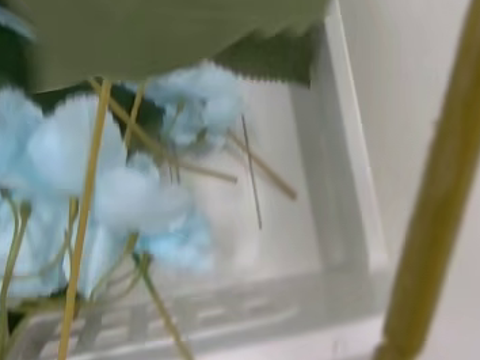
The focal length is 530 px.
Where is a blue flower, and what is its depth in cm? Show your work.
Location: (206, 102)
Edge pixels: (164, 117), (240, 96)
Apparent span = sqrt((240 - 164)**2 + (117 - 96)**2) = 79 px
Physical span ~ 4.3 cm
Depth = focal length * physical span / apparent span = 530 * 4.3 / 79 = 28.8 cm
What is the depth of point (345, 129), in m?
0.33
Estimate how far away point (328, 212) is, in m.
0.35
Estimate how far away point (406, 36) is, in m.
0.39
